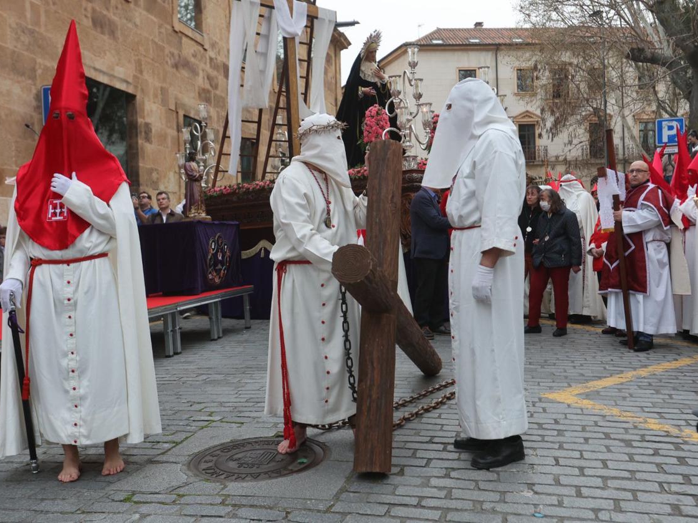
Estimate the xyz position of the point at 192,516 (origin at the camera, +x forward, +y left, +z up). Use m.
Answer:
(3.12, 0.76, -1.24)

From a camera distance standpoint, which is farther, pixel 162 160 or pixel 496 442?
pixel 162 160

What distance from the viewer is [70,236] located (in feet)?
12.2

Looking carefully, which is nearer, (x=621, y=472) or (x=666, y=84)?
(x=621, y=472)

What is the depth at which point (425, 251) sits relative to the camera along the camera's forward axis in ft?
26.9

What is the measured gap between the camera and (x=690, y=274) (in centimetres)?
792

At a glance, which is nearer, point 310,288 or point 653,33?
point 310,288

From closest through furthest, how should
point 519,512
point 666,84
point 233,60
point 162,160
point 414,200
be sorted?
point 519,512
point 414,200
point 233,60
point 162,160
point 666,84

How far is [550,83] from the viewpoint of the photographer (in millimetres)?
30068

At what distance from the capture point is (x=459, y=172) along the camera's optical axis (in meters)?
3.82

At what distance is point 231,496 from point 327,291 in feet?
4.28

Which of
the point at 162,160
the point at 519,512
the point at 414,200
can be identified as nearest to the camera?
the point at 519,512

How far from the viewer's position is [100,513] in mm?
3208

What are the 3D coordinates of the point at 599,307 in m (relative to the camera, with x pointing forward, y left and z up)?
(9.76, -3.79, -0.70)

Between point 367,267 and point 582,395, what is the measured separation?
296 cm

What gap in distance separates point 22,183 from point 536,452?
3.52 metres

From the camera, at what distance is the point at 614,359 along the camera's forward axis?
22.4ft

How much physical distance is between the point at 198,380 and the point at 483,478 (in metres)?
3.56

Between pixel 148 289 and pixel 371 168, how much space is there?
580 cm

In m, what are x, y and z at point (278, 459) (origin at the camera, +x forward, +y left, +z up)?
(3.95, 0.43, -1.22)

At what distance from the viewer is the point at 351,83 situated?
11156 mm

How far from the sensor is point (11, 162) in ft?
35.8

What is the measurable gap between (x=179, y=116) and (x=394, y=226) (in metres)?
13.7
